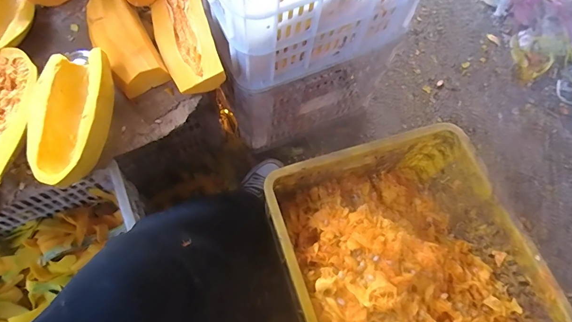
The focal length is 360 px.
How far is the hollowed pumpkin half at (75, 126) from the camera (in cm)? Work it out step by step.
Opposite edges: (92, 48), (64, 187)
Real size: about 22.0 cm
Apparent size = sqrt((92 - 64)^2 + (187 - 48)^2) = 142 px
Depth = focal length * real size / apparent size = 360 * 22.0 / 142 = 55.8 cm
